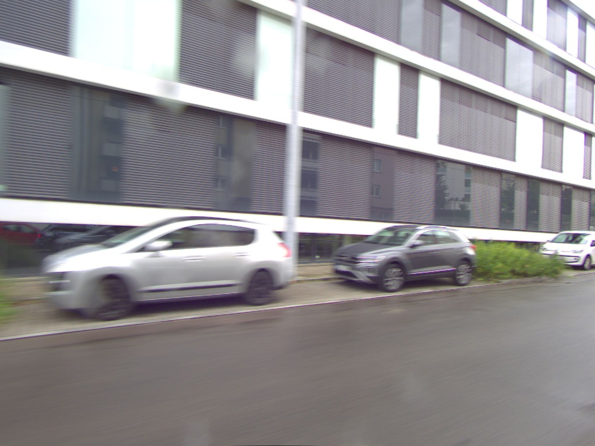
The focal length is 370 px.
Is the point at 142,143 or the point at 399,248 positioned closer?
the point at 399,248

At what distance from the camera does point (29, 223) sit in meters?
9.00

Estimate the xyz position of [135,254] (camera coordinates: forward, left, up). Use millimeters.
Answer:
(5702, 2587, -483)

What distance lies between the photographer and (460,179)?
18597mm

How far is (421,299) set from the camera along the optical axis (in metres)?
7.74

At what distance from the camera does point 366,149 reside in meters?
15.2

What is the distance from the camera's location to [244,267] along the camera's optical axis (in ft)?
21.8

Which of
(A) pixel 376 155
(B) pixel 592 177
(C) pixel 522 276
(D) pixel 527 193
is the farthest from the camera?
(B) pixel 592 177

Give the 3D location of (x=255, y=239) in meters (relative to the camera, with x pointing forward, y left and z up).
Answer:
(6.94, 0.82, -0.29)

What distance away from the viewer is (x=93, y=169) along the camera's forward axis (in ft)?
31.7

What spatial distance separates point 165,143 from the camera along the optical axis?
10.7 m

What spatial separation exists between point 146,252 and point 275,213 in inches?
269

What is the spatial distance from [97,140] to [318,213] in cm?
772

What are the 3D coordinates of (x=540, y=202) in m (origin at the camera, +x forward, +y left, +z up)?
(23.00, -14.68, 1.21)

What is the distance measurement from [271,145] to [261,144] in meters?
0.37

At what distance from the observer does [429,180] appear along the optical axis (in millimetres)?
17370

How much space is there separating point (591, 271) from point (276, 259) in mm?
12608

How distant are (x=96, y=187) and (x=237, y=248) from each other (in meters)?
5.43

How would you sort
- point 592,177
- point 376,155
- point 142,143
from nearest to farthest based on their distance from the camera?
point 142,143 → point 376,155 → point 592,177

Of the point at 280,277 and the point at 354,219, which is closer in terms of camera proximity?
the point at 280,277

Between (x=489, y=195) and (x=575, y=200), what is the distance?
1007 centimetres

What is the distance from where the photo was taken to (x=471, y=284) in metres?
9.68

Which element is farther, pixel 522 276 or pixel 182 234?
pixel 522 276
